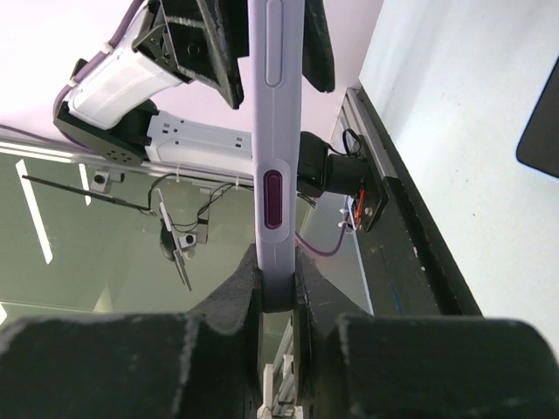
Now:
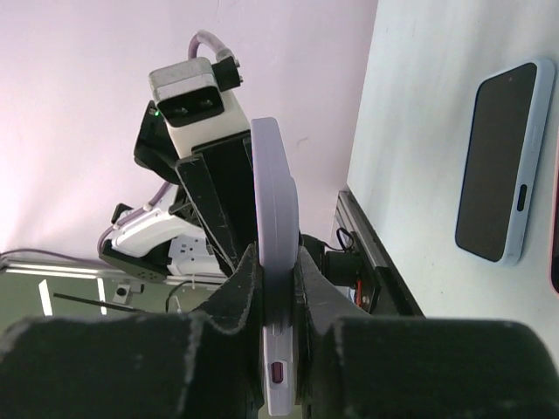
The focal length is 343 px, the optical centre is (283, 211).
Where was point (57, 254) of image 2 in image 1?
[22, 131]
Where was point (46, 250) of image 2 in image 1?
[9, 125]
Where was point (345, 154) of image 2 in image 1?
[361, 43]
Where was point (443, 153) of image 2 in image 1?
[516, 35]
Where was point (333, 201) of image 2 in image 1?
[338, 99]
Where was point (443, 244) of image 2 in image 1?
[488, 158]
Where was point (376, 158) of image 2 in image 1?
[406, 47]
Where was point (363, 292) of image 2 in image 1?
[366, 203]
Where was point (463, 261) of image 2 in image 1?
[516, 180]
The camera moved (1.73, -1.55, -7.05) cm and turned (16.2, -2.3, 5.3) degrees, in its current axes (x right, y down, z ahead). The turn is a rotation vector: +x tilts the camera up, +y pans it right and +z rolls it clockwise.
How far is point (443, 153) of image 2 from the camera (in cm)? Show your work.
In image 1: (516, 35)
Lens distortion: small
Corrected for the turn = (516, 35) rotated by (-16.2, 2.3, -5.3) degrees = (499, 123)
Parallax in x = 499 - 443 = 56 px
Pixels from centre = 499 - 283 = 216 px
Depth = (focal length · move right - pixels from centre · move ahead) / parallax = (343 · 1.73 - 216 · (-7.05)) / 56 = (593.39 - (-1522.8)) / 56 = 2116.19 / 56 = 37.8 cm
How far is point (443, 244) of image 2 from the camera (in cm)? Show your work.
In image 1: (488, 158)
Lens distortion: small
Corrected for the turn = (488, 158) rotated by (-16.2, 2.3, -5.3) degrees = (503, 236)
Parallax in x = 503 - 443 = 60 px
Pixels from centre = 503 - 283 = 220 px
Depth = (focal length · move right - pixels from centre · move ahead) / parallax = (343 · 1.73 - 220 · (-7.05)) / 60 = (593.39 - (-1551)) / 60 = 2144.39 / 60 = 35.7 cm
